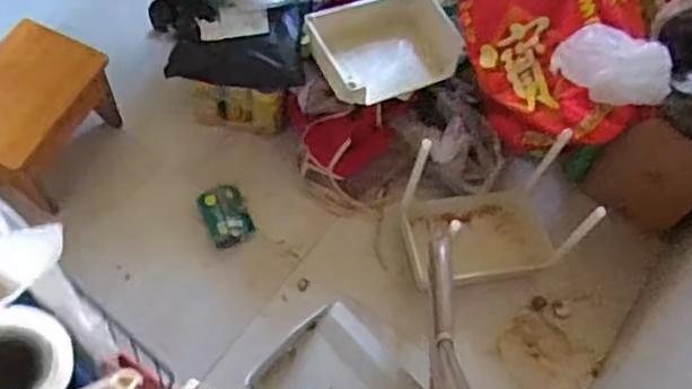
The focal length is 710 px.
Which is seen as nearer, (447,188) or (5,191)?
(5,191)

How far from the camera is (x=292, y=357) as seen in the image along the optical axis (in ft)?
4.013

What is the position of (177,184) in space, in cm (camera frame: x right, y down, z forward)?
(-35.3, -2.1, 148.3)

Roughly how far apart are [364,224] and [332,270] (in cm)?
12.1

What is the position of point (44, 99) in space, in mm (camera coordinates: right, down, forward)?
(-562, -177, 1317)

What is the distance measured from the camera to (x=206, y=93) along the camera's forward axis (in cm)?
160.7

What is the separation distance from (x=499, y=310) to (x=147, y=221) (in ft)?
2.508

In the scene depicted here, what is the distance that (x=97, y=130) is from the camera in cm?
153.9

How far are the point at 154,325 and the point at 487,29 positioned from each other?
0.858m

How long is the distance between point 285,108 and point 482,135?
1.411ft

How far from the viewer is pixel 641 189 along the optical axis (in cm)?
141.9

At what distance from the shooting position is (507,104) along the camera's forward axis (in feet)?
4.662

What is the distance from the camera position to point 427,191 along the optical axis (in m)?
1.538

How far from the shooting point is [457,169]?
156.5 cm

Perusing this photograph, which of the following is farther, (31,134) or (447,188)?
(447,188)

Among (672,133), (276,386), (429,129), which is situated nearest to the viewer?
(276,386)

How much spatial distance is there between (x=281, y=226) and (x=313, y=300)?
0.169 meters

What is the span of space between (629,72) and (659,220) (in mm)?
307

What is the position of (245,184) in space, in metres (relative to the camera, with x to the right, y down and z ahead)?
(-0.214, -0.021, 1.501)

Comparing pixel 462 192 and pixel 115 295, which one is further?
pixel 462 192

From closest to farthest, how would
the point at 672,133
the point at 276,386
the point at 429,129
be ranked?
the point at 276,386 < the point at 672,133 < the point at 429,129

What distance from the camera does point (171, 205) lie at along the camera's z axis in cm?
147.1

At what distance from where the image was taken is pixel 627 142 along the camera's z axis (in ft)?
4.619
